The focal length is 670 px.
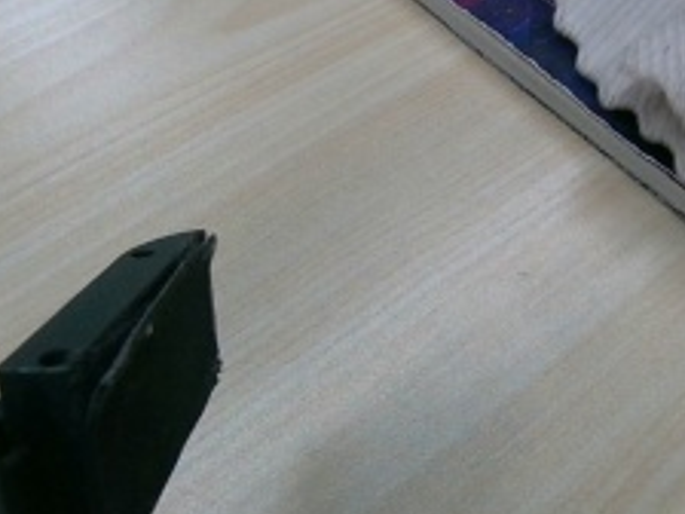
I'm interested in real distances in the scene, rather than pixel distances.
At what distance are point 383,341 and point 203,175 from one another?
2.54 inches

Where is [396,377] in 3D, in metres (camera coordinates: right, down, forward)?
(0.012, 0.025, 0.142)

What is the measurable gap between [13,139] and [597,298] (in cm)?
15.5

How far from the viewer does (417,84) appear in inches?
7.05

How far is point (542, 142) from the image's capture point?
0.17 meters

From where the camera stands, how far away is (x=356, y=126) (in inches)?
6.87

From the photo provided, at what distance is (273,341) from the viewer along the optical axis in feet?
0.49

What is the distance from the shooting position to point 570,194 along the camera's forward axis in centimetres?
15.8

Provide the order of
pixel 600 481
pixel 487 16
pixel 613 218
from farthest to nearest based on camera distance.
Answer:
pixel 487 16
pixel 613 218
pixel 600 481

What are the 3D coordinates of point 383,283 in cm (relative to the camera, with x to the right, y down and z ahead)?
(1.0, 0.6, 15.2)

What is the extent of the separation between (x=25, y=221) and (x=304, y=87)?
78 millimetres

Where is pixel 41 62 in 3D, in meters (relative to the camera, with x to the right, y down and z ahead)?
(-0.086, -0.056, 0.197)

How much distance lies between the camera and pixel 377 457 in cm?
13.5

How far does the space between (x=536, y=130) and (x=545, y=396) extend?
0.229ft

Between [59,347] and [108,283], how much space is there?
0.044ft

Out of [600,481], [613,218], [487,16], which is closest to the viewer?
[600,481]

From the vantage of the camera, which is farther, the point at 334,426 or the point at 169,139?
the point at 169,139

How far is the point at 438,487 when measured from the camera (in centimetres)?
13.1

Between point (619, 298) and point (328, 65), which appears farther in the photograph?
point (328, 65)

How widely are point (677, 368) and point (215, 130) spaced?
126 mm

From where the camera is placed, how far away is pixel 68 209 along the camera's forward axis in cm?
17.1

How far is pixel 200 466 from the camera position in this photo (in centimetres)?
13.8
